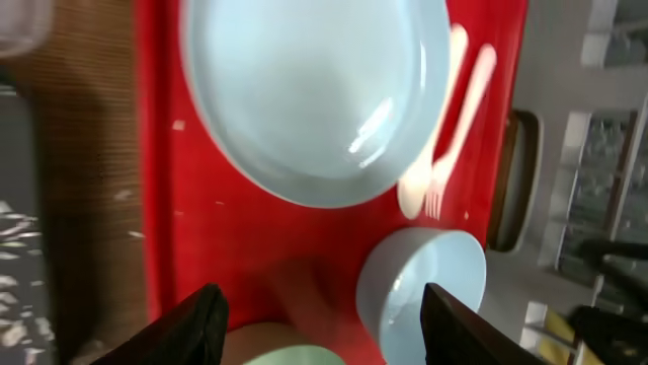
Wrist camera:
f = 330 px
Prompt: the depth at the plate @ (x=315, y=91), in inches?
Response: about 8.4 in

Prompt: the depth at the spot at pixel (x=87, y=88), in inches?
Response: about 6.1 in

Prompt: the depth at the spot at pixel (x=168, y=295), in inches?
Response: about 7.4 in

Prompt: the depth at the spot at pixel (x=124, y=138), in inches?
Response: about 6.6 in

